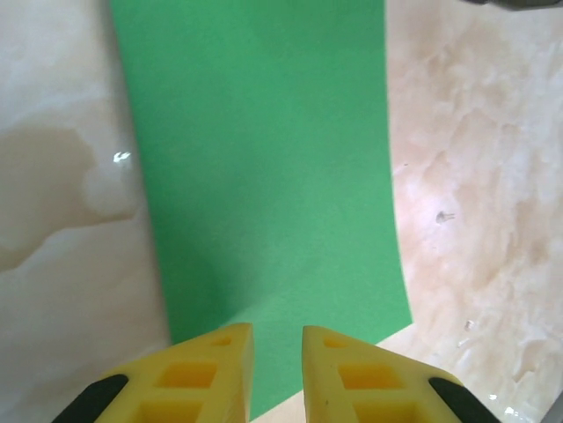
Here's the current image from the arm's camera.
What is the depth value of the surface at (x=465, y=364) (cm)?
approximately 19.3 centimetres
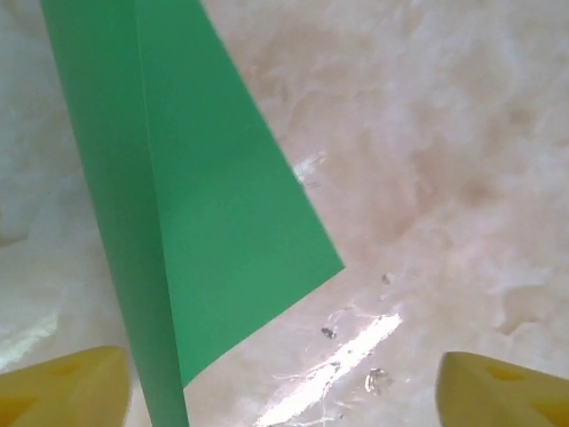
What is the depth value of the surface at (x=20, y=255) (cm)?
approximately 19.5 centimetres
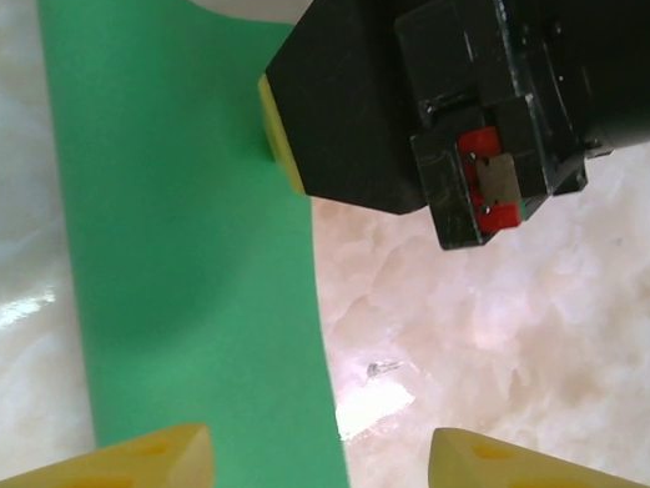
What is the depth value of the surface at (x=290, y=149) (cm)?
approximately 14.1 centimetres
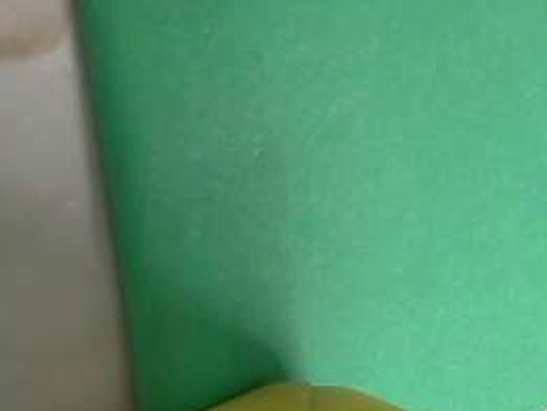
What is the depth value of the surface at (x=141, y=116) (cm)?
approximately 7.6 centimetres
